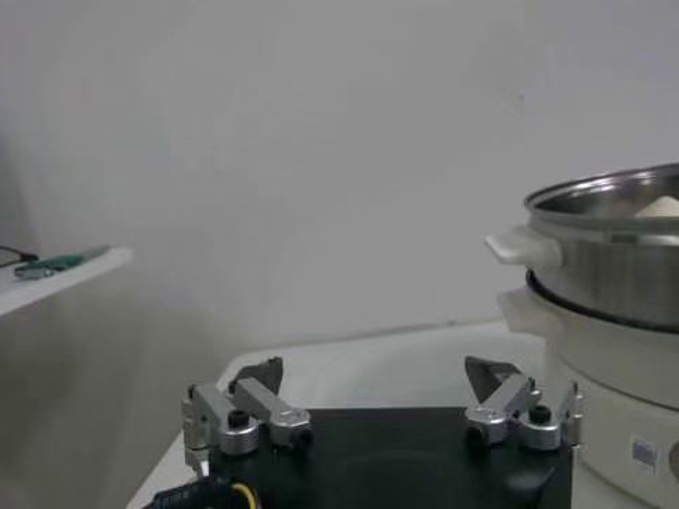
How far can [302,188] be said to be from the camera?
700 millimetres

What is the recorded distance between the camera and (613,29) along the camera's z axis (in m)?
0.599

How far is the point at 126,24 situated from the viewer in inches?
26.79

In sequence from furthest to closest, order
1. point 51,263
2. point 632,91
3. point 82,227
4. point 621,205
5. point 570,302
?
point 82,227 → point 632,91 → point 51,263 → point 621,205 → point 570,302

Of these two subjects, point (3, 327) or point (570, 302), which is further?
point (3, 327)

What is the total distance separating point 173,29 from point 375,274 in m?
0.472

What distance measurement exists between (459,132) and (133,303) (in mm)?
597

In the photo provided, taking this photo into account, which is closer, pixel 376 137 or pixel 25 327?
pixel 376 137

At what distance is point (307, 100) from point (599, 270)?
0.492 metres

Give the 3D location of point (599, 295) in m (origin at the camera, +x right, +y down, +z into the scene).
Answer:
(0.180, 0.028, 0.308)

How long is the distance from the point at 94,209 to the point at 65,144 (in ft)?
0.360

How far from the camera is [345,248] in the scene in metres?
0.712

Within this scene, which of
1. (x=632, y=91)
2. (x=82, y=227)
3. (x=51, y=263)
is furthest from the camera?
(x=82, y=227)

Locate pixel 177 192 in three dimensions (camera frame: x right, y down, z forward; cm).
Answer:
(-25.6, -9.7, 72.6)

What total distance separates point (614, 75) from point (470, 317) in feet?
1.303

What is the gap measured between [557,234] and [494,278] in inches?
14.73

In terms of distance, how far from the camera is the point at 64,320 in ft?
2.624

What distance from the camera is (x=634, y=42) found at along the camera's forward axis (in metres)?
0.598

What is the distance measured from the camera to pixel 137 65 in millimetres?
692

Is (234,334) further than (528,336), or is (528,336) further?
(234,334)

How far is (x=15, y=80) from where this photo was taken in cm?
72.1

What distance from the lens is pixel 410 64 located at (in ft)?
2.106

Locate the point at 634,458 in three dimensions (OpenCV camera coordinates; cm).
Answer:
(20.9, 14.5, 31.2)
